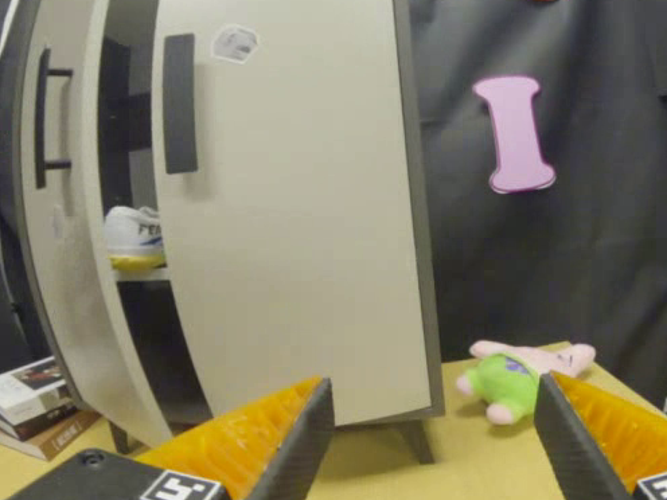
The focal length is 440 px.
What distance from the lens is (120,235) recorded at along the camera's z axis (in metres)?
0.440

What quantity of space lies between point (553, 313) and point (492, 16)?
0.860m

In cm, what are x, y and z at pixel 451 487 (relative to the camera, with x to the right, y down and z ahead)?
(12.9, 34.8, 45.8)

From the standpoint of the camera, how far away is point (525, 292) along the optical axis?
3.113 feet

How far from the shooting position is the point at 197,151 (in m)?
0.361

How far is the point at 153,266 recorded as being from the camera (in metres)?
0.478

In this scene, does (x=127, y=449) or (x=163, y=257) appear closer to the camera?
(x=163, y=257)

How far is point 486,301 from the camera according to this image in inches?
37.84

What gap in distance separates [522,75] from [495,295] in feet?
1.971

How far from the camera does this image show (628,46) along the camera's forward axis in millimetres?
799

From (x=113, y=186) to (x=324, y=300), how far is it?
1.623 feet

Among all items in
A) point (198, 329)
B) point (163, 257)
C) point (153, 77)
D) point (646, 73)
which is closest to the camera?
point (153, 77)

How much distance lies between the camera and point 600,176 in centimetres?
87.8

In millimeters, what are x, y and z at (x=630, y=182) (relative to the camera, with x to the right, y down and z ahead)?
(724, -182, 864)

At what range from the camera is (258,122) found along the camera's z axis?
15.37 inches

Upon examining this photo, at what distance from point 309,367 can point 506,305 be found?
676mm

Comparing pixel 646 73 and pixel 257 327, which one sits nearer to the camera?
pixel 257 327

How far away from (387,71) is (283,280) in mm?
263

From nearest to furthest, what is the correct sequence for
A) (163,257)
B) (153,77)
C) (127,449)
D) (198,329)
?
(153,77) < (198,329) < (163,257) < (127,449)

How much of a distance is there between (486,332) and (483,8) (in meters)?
0.915

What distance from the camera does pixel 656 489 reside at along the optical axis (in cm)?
5.6

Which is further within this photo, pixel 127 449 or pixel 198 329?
pixel 127 449

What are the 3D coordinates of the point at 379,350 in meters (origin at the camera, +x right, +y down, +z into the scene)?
(0.047, 0.123, 0.453)
